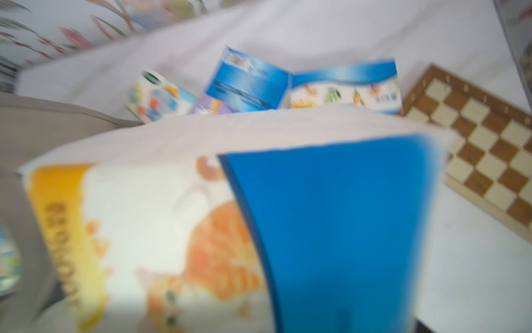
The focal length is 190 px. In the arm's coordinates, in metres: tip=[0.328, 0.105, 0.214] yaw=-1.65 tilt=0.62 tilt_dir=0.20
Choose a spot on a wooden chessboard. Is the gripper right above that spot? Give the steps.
Wooden chessboard: at (474, 138)
Going straight down, the gripper lands at: (286, 210)
Gap right in the picture ~ 0.254 m
Gap up in the picture ~ 0.098 m
Picture right, in the arm's axes = (cos(yaw), sin(yaw)) = (cos(-1.65), sin(-1.65)) = (-0.079, -0.997)
Picture up, in the arm's axes = (-sin(yaw), cos(yaw)) = (0.997, -0.079)
Move = gap right * picture right + gap up * picture up = 0.254 * (-0.079, -0.997) + 0.098 * (0.997, -0.079) = (0.078, -0.261) m
Target = tip + move = (0.328, 0.105) + (0.078, -0.261) = (0.406, -0.156) m
Distance to move = sqrt(0.078**2 + (-0.261)**2) = 0.272 m
Lined up (within 0.02 m)? 0.272 >= 0.02, so no
